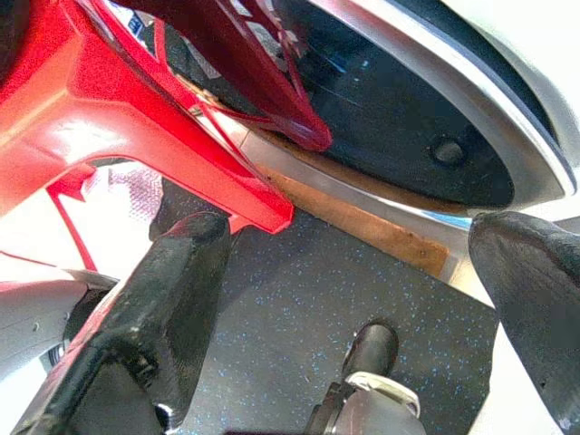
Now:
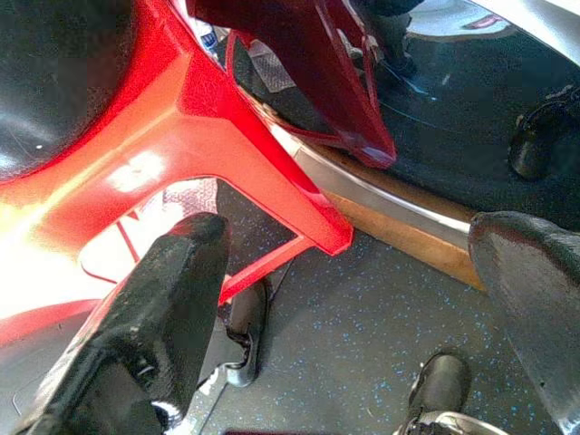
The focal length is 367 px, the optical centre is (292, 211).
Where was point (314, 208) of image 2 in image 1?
[246, 190]
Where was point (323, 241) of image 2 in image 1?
[261, 220]
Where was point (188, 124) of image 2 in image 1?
[83, 106]
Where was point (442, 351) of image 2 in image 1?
[373, 321]
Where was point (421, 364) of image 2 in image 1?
[354, 334]
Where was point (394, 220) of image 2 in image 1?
[335, 199]
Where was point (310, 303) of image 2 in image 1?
[253, 279]
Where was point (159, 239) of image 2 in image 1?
on the gripper
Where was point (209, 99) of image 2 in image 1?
[105, 82]
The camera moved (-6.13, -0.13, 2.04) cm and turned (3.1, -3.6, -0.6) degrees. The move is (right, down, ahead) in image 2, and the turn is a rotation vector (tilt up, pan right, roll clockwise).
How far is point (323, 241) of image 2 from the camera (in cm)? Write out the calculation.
Same point in image 1: (261, 220)
Lens distortion: small
With the camera's turn undone = (261, 220) rotated by (-3.1, 3.6, 0.6) degrees = (284, 240)
Disparity in x = 284 - 323 = -39 px
Pixels from centre = 284 - 292 = -8 px
Depth = (focal length * move right - pixels from centre * move ahead) / disparity = (367 * (-6.13) - (-8) * 2.04) / (-39) = (-2249.71 - (-16.32)) / (-39) = -2233.39 / (-39) = 57.3 cm
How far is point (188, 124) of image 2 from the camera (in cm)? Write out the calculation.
Same point in image 1: (83, 106)
Lens distortion: small
With the camera's turn undone = (83, 106) rotated by (-3.1, 3.6, 0.6) degrees = (116, 128)
Disparity in x = 116 - 188 = -72 px
Pixels from centre = 116 - 292 = -176 px
Depth = (focal length * move right - pixels from centre * move ahead) / disparity = (367 * (-6.13) - (-176) * 2.04) / (-72) = (-2249.71 - (-359.04)) / (-72) = -1890.67 / (-72) = 26.3 cm
